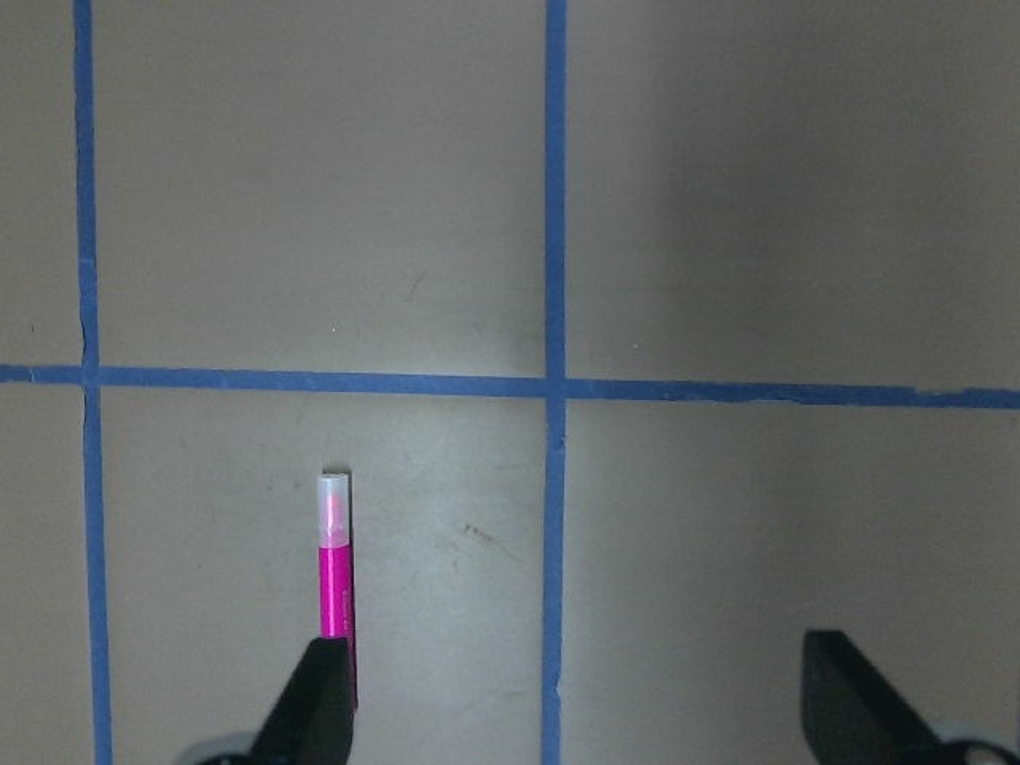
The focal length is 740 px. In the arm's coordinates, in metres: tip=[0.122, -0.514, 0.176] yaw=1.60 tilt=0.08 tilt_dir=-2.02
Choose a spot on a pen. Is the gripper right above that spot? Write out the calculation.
Pen: at (333, 582)
Spot straight below the gripper: (568, 479)
Offset right in the image ≈ -0.115 m
Offset up in the image ≈ -0.052 m
Image right, in the arm's axes = (cos(yaw), sin(yaw)) = (cos(1.60), sin(1.60)) = (-0.029, 1.000)
Image up, in the arm's axes = (-sin(yaw), cos(yaw)) = (-1.000, -0.029)
Move = offset right × image right + offset up × image up = -0.115 × (-0.029, 1.000) + (-0.052) × (-1.000, -0.029) = (0.055, -0.113) m
New position = tip + move = (0.122, -0.514) + (0.055, -0.113) = (0.177, -0.627) m
Length of the move = √(0.055² + (-0.113)²) = 0.126 m
Lined up (within 0.02 m)? 0.126 ≥ 0.02, so no
